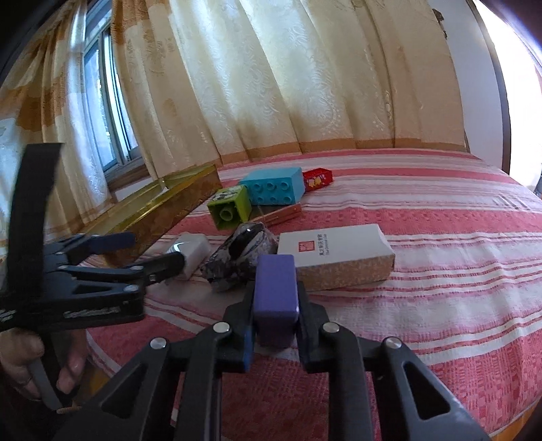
the turquoise toothed plastic block at 270,186 → the red pack at 317,178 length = 0.098 m
breadth of the purple block at 275,290 = 0.019 m
the white box at 341,256 depth estimate = 0.122 m
